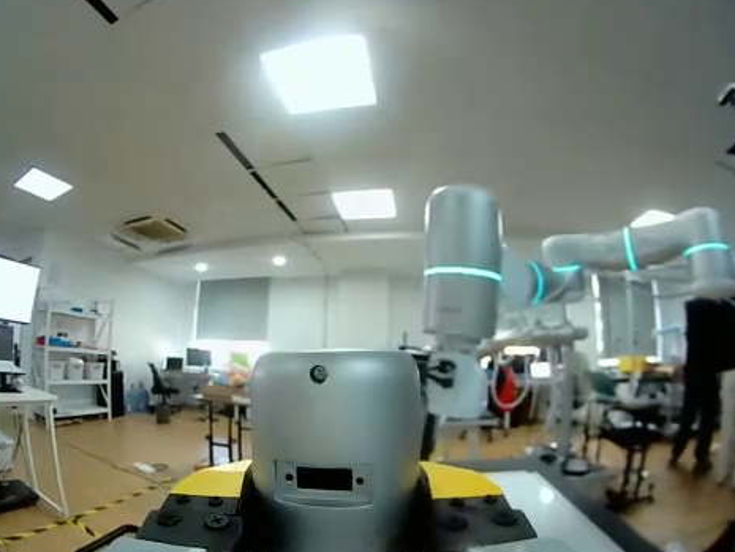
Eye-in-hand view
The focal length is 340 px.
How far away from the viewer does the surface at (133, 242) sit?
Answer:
The camera is 3.947 m from the surface at (133, 242).
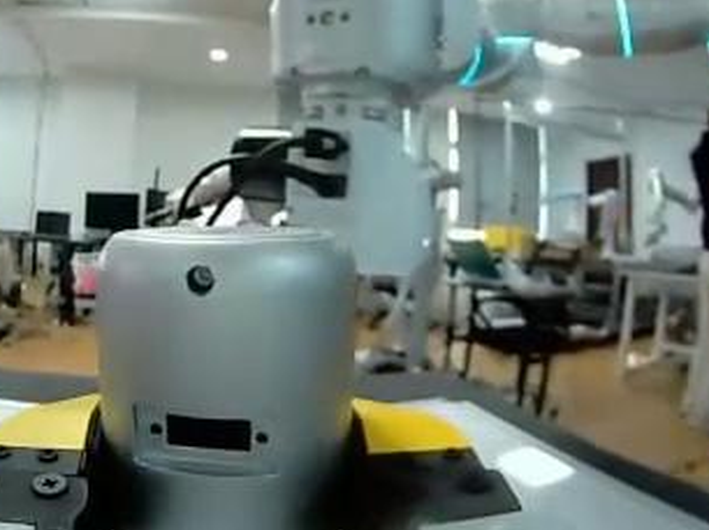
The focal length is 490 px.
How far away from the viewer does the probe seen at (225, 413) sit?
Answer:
The camera is 0.076 m from the probe seen at (225, 413).
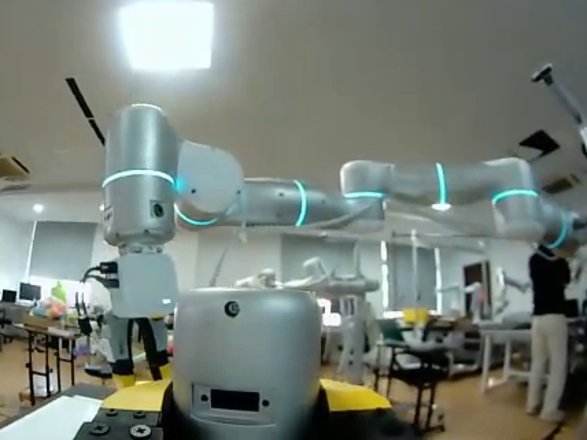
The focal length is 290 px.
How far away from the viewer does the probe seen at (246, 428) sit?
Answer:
The camera is 0.064 m from the probe seen at (246, 428).
